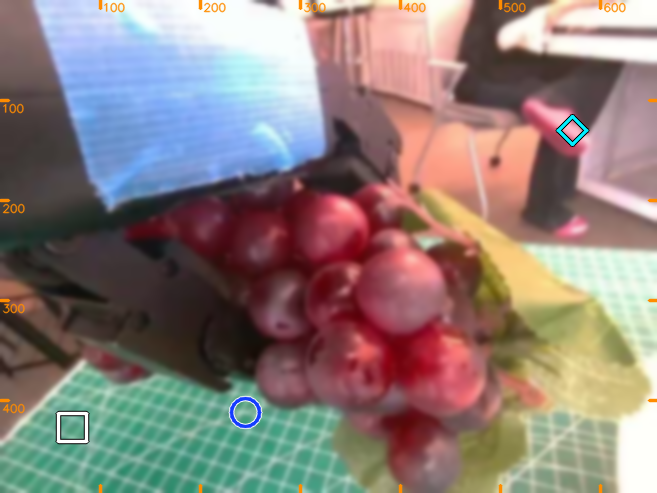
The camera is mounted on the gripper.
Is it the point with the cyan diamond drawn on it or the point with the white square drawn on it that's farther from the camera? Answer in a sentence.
The point with the cyan diamond drawn on it is the farther one.
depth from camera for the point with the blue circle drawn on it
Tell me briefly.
Looks like 0.239 m.
